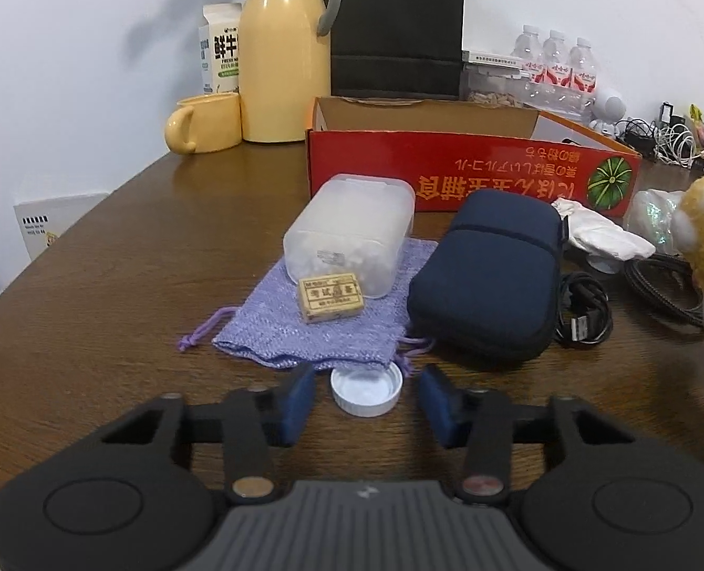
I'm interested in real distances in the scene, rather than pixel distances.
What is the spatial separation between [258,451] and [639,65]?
1021mm

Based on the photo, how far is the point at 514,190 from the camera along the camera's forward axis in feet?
1.033

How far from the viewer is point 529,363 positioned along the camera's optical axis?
0.586 feet

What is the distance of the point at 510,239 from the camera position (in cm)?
19.7

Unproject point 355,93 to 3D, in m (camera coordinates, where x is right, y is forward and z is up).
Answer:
(0.004, 0.622, 0.333)

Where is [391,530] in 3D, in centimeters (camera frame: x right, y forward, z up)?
(0.6, 5.1, -3.7)

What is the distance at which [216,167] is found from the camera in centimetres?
44.9

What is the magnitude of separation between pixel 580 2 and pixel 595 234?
2.315ft

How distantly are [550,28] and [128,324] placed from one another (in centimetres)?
87.5

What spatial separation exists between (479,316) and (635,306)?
14.7 cm

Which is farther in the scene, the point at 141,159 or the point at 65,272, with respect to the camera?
the point at 141,159

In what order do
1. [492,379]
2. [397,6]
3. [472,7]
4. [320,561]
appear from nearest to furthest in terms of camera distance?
[320,561] < [492,379] < [397,6] < [472,7]

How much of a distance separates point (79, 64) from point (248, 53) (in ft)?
1.932

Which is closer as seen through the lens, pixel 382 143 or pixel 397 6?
pixel 382 143

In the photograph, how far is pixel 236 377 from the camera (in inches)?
6.85

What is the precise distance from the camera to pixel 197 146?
19.86 inches

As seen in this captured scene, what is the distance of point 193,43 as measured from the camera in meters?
0.660

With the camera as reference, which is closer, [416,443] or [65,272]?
[416,443]

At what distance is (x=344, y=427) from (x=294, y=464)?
0.026 meters

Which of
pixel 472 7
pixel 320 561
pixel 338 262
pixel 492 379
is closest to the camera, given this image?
pixel 320 561

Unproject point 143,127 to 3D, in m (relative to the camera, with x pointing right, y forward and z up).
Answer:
(-0.484, 0.760, 0.359)

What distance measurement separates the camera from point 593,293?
7.76 inches

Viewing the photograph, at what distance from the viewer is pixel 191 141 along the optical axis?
19.65 inches
